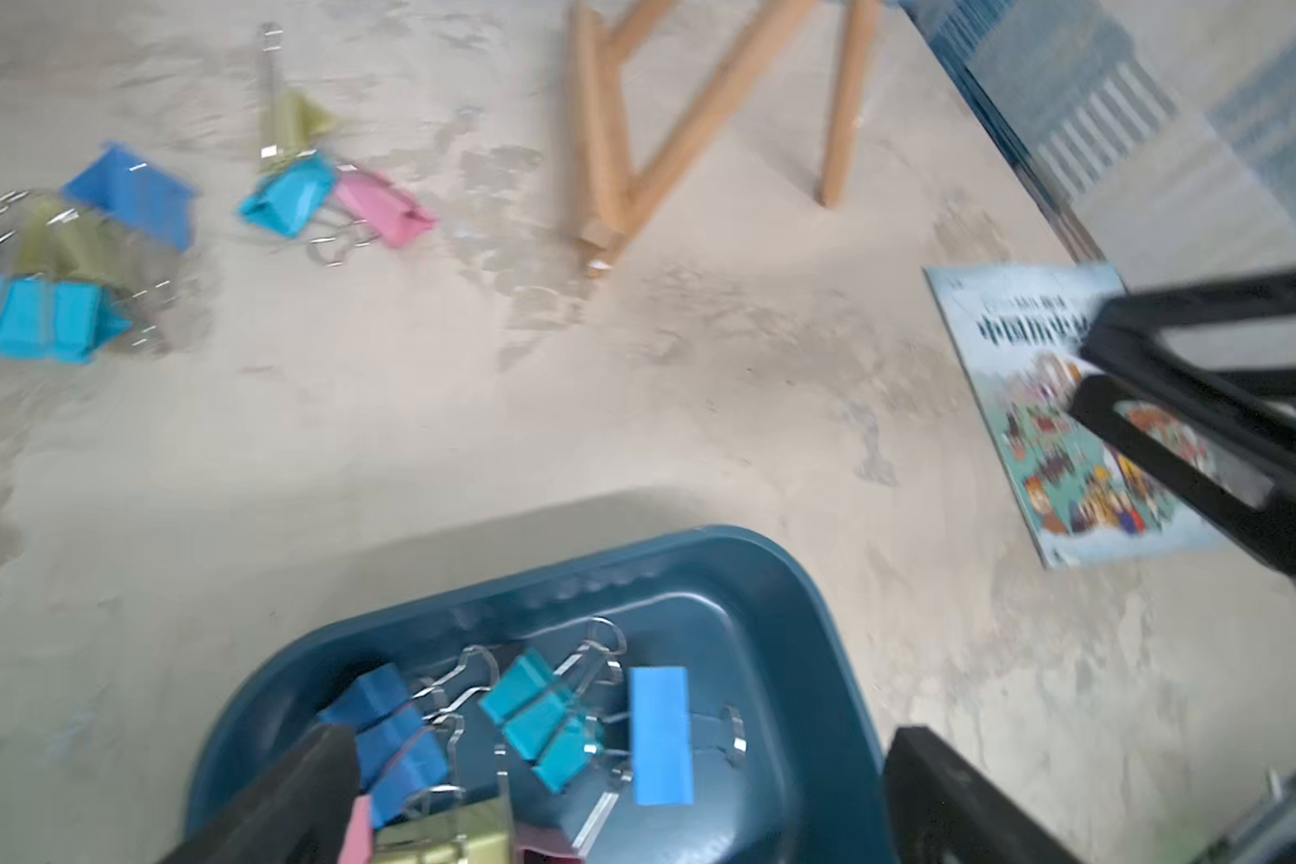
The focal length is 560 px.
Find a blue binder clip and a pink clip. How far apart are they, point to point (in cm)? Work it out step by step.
Blue binder clip: pixel (126, 188), depth ~ 25.8 cm
Pink clip: pixel (380, 205), depth ~ 32.1 cm
Gap in the image plane ~ 9.2 cm
Depth gap = 32.1 - 25.8 = 6.3 cm
Total distance = sqrt(gap in the image plane**2 + depth gap**2) = sqrt(9.2**2 + 6.3**2) = 11.2 cm
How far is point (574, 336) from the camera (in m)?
0.339
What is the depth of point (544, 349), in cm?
33.0
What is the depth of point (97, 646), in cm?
22.6
